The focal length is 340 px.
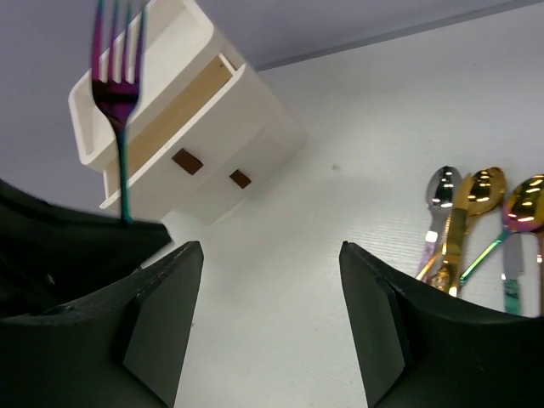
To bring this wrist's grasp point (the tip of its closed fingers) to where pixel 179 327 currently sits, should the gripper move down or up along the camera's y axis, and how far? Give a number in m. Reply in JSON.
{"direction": "down", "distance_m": 0.023}

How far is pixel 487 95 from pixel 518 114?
5.0 centimetres

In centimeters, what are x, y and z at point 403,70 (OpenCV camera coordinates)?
(21.9, -21.5, 54.1)

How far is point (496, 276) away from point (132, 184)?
1.421ft

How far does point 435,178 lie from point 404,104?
15.7 cm

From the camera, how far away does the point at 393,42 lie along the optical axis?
58.2 cm

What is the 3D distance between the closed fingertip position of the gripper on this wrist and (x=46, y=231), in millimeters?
130

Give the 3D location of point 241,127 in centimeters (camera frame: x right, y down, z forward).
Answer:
(-3.4, -9.6, 42.5)

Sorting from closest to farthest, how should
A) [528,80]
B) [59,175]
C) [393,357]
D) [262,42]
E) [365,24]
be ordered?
[393,357], [528,80], [365,24], [59,175], [262,42]

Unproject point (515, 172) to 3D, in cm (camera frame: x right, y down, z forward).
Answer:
(28.7, -3.5, 38.5)

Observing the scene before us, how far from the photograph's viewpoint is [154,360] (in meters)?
0.09

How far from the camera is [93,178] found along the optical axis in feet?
2.40

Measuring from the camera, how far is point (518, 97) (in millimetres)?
420

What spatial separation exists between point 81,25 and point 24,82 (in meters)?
0.18

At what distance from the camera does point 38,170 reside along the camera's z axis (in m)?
0.65

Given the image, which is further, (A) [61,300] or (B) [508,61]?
(B) [508,61]

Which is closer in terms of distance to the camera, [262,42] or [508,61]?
[508,61]

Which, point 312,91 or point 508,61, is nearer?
point 508,61

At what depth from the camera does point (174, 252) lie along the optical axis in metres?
0.12

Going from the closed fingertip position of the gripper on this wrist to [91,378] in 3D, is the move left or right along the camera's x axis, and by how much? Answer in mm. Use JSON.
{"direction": "left", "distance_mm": 34}

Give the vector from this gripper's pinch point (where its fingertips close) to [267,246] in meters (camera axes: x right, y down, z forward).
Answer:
(-0.003, 0.050, 0.398)

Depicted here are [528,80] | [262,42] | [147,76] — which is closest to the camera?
[528,80]

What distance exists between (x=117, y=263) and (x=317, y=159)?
406mm

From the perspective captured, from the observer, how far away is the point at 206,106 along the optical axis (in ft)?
1.29

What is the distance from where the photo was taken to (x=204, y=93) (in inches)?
18.05

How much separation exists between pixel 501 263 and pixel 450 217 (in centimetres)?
7.1

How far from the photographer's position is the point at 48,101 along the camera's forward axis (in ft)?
2.16
